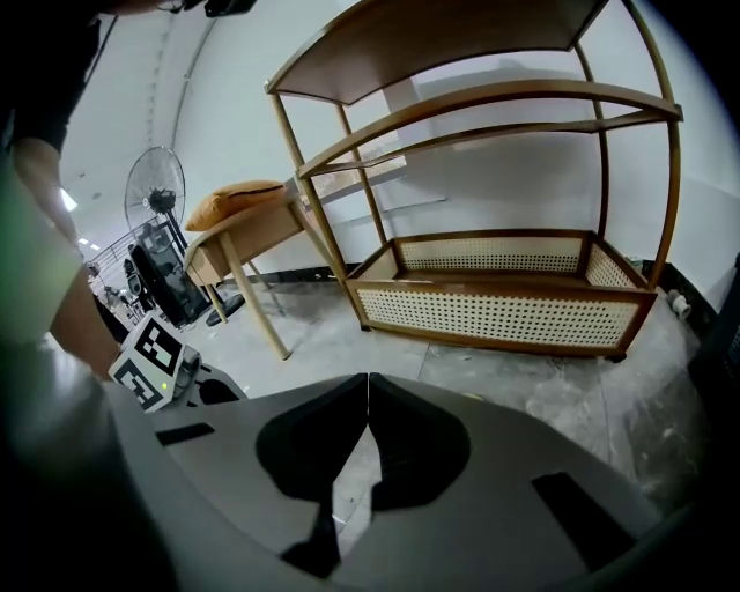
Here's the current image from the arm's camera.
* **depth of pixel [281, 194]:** 55.0 centimetres
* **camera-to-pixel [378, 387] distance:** 9.1 centimetres
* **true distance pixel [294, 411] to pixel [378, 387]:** 4.9 centimetres
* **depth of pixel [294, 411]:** 5.7 centimetres
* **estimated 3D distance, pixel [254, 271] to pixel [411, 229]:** 123.3 centimetres
